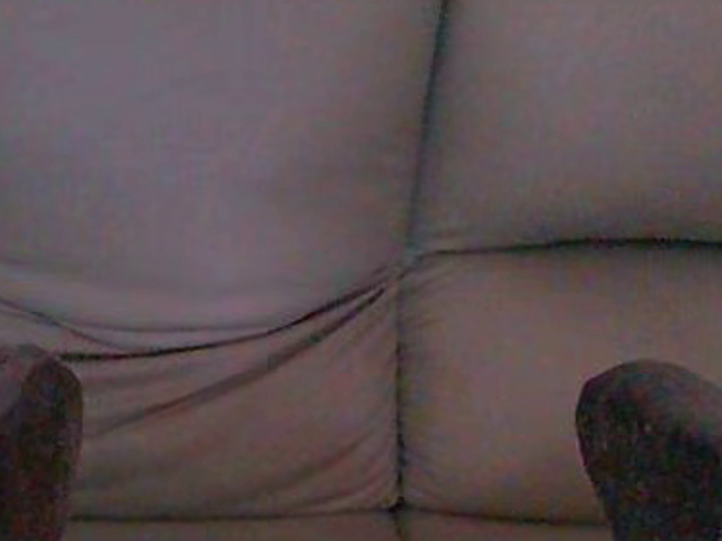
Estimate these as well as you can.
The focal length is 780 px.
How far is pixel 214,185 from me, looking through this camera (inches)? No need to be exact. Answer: Around 23 in
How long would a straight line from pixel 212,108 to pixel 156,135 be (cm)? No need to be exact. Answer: Around 4 cm
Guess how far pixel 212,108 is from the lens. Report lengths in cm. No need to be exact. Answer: Around 56 cm
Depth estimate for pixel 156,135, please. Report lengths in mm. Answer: Around 553 mm
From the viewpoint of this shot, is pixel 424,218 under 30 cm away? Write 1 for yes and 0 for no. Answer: 0
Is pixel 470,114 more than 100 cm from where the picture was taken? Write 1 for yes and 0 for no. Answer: 0
